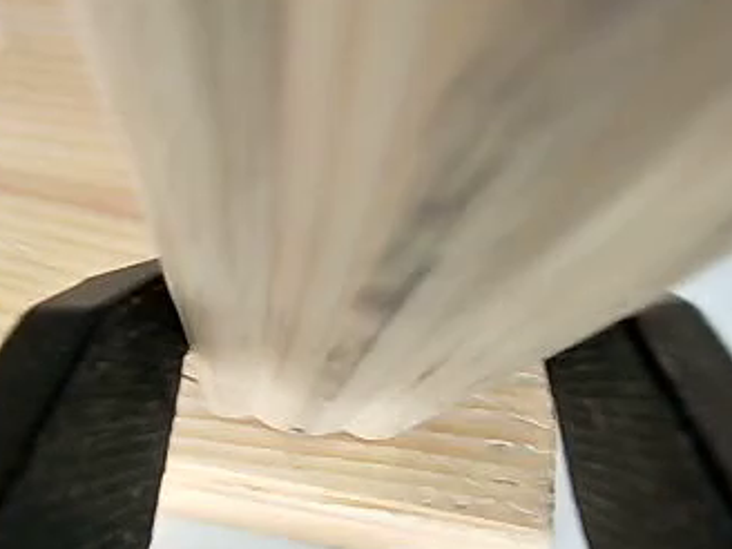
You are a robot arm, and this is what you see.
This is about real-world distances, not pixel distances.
Prompt: Could you work out the distance between the spot at pixel (18, 181) and the spot at pixel (217, 309)?
Response: 4.2 inches.

Prompt: Could you estimate how far the spot at pixel (18, 181) is from the camera?
Response: 6.3 inches.

Prompt: Which has the lower depth value, the spot at pixel (449, 487) or the spot at pixel (599, 326)?
Response: The spot at pixel (599, 326).

Prompt: What distance is the spot at pixel (217, 309) from the camera at?
Response: 3.1 inches.

Prompt: Which one is farther, camera-wise: the spot at pixel (552, 367) or the spot at pixel (389, 289)?
Response: The spot at pixel (552, 367).

Prompt: What is the depth value of the spot at pixel (628, 360)?
Response: 2.8 inches.

